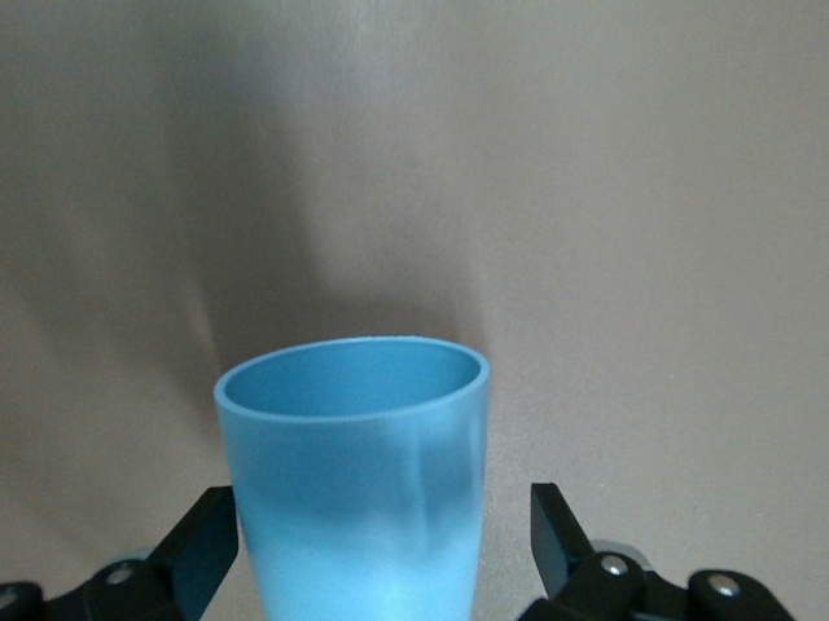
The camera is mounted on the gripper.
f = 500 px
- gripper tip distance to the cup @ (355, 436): 57 mm
